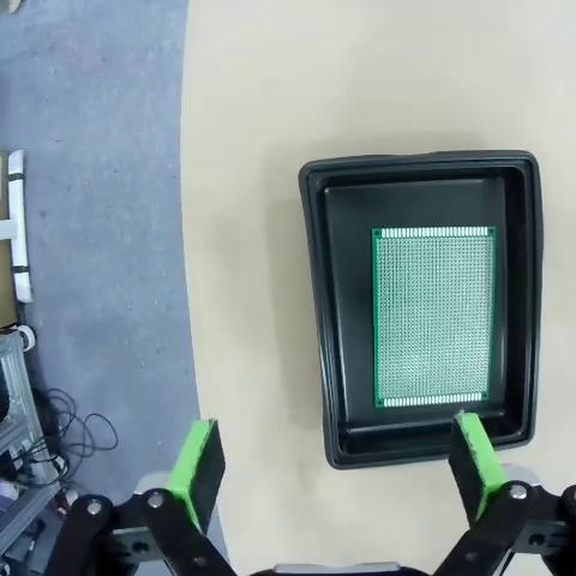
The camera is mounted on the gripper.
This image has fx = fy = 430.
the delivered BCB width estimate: 8.0 cm
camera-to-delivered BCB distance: 27.1 cm
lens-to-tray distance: 24.1 cm
